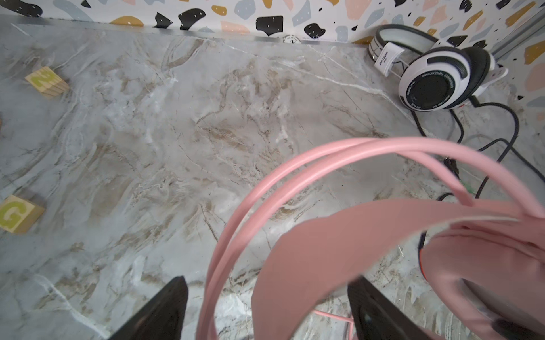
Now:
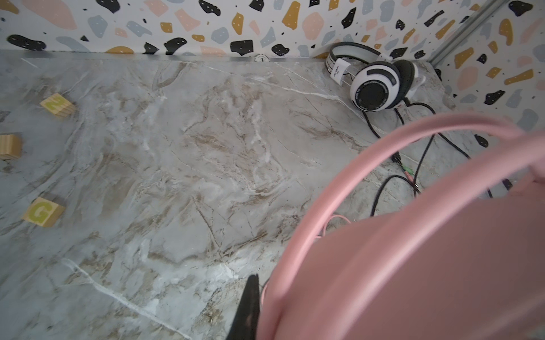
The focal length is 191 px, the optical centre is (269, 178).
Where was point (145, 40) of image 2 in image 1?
[156, 10]
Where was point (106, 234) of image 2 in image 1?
[92, 247]
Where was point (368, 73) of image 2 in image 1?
[429, 62]
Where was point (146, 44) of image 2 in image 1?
[158, 15]
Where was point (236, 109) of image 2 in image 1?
[259, 99]
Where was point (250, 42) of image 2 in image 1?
[280, 18]
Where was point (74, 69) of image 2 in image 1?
[71, 40]
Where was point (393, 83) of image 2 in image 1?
[463, 76]
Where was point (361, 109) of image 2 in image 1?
[411, 107]
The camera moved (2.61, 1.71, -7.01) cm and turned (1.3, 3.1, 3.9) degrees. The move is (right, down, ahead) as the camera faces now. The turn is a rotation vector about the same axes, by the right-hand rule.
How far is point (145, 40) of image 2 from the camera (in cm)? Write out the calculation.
Match in image 1: (156, 10)
Lens distortion: small, but non-square pixels can throw off triangulation
Depth by eye ≈ 39.7 cm
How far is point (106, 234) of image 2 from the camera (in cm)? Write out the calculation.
Match in image 1: (92, 247)
Lens distortion: small, but non-square pixels can throw off triangulation
Depth by eye ≈ 27.9 cm
